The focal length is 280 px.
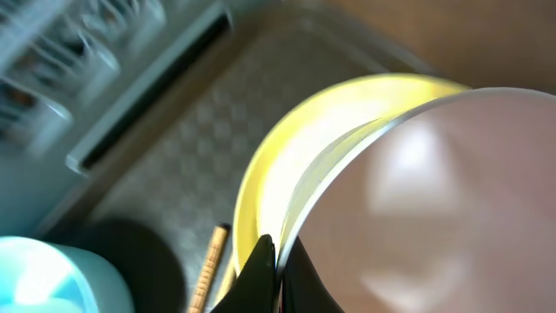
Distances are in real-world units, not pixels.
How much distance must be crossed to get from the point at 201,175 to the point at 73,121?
8.2cm

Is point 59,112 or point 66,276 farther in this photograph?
point 66,276

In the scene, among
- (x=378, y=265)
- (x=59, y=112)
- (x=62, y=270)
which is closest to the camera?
(x=378, y=265)

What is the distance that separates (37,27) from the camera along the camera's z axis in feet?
0.402

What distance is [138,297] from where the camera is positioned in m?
0.184

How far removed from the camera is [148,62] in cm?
17.7

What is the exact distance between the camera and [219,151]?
0.657ft

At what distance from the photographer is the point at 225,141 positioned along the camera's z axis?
0.661 ft

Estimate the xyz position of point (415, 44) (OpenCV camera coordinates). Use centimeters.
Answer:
(10.1, -8.0, 20.2)

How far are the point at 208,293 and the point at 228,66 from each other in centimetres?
15.9

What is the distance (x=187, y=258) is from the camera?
7.31 inches

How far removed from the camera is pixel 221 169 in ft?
0.646

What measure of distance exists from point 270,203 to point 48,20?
141 millimetres

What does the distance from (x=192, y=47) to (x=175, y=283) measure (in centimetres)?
15.9

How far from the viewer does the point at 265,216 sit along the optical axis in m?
0.171

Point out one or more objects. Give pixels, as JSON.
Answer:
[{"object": "round white bowl", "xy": [417, 209]}]

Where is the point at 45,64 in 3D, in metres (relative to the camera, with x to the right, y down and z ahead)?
(-0.113, -0.044, 0.137)

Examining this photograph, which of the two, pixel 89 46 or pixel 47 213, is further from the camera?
pixel 47 213
